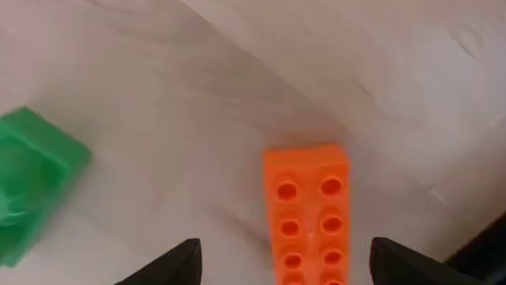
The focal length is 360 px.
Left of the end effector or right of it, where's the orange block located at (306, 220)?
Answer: To bring the tool in line with the orange block located at (306, 220), nudge it right.
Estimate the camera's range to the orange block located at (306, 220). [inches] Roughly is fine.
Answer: The distance from the camera to the orange block located at (306, 220) is 6 in.
